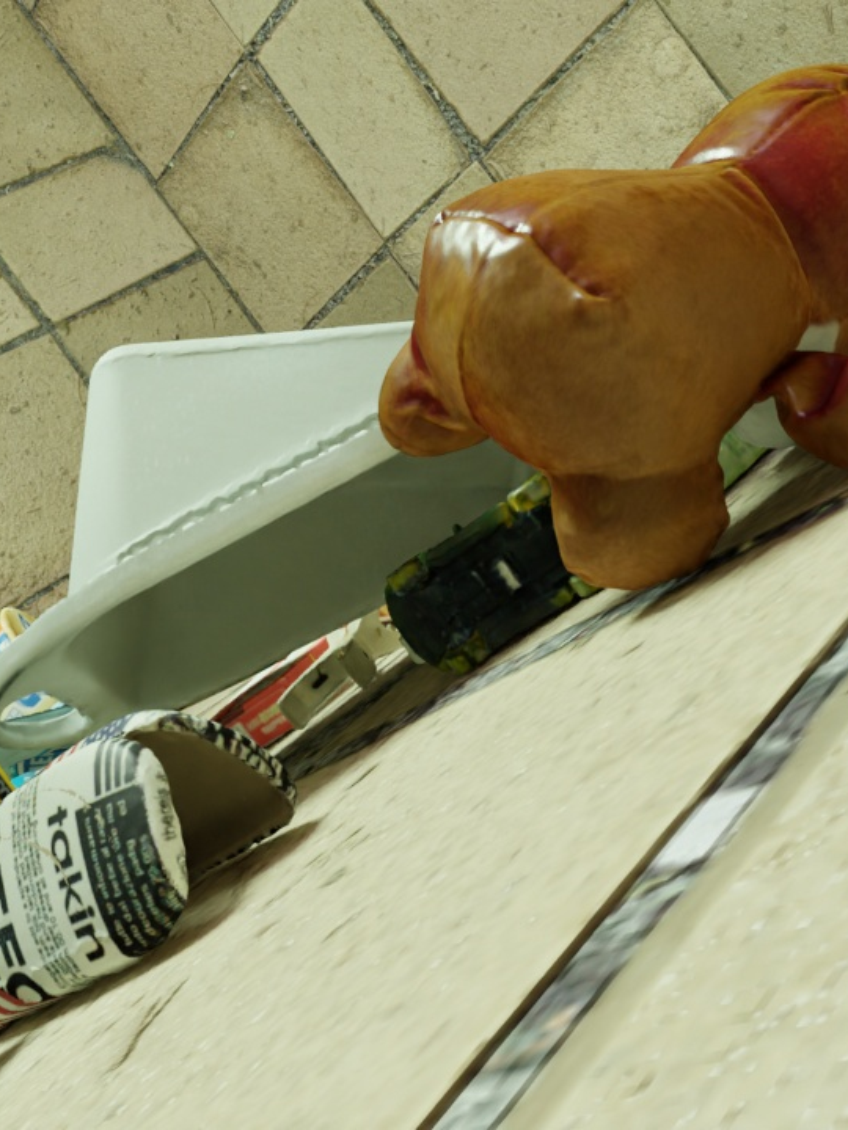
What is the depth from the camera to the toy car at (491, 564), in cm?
48.4
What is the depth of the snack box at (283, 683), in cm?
78.6
